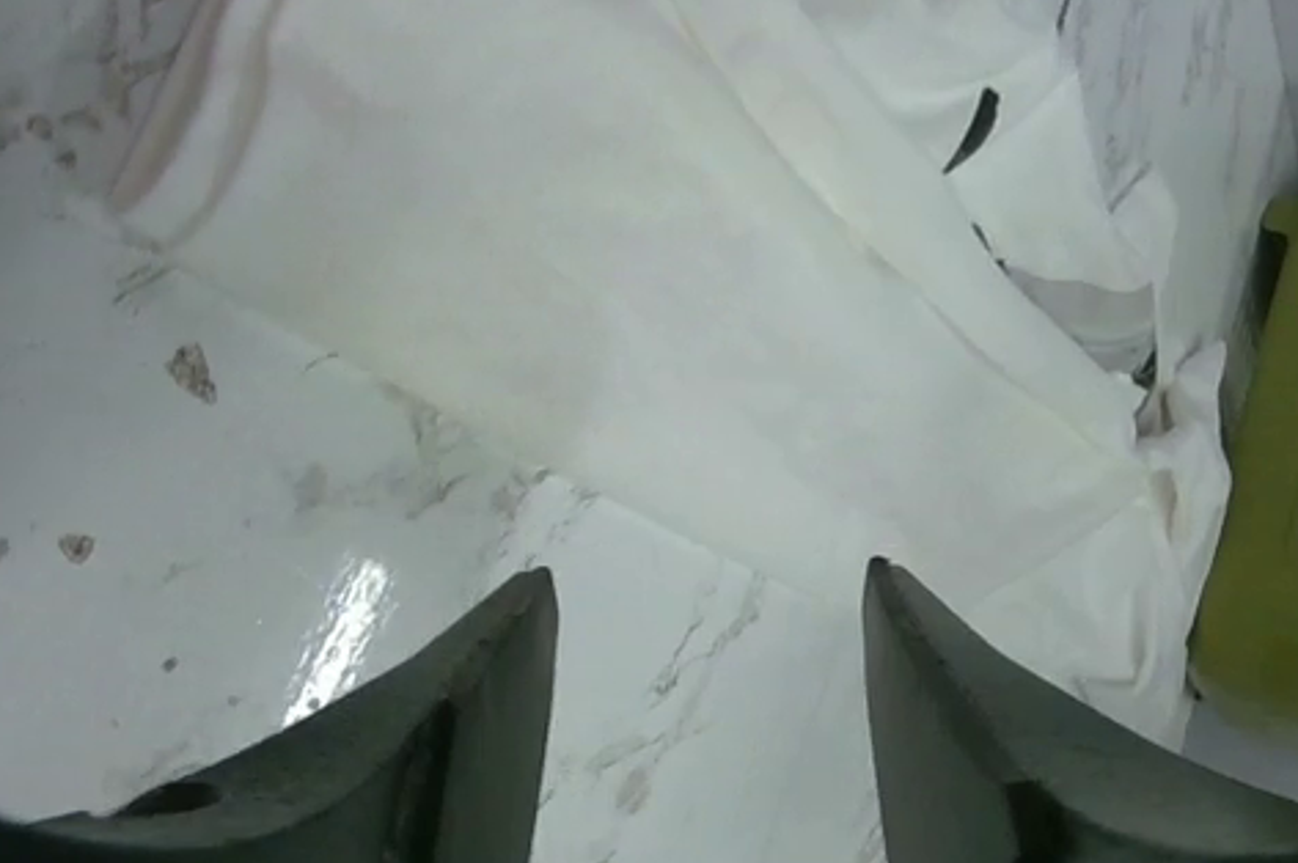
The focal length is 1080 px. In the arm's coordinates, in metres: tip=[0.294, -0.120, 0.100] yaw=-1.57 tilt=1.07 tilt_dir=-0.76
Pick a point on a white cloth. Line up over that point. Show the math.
White cloth: at (570, 103)
Spot straight below the gripper: (331, 503)
Offset right in the image ≈ 0.063 m
Offset up in the image ≈ 0.079 m
Image right, in the arm's axes = (cos(yaw), sin(yaw)) = (cos(-1.57), sin(-1.57)) = (0.001, -1.000)
Image up, in the arm's axes = (-sin(yaw), cos(yaw)) = (1.000, 0.001)
Move = offset right * image right + offset up * image up = 0.063 * (0.001, -1.000) + 0.079 * (1.000, 0.001) = (0.079, -0.063) m
New position = tip + move = (0.294, -0.120) + (0.079, -0.063) = (0.373, -0.183) m
Length of the move = sqrt(0.079^2 + (-0.063)^2) = 0.101 m
Lined up before the move (within 0.02 m)? 0.101 >= 0.02, so no
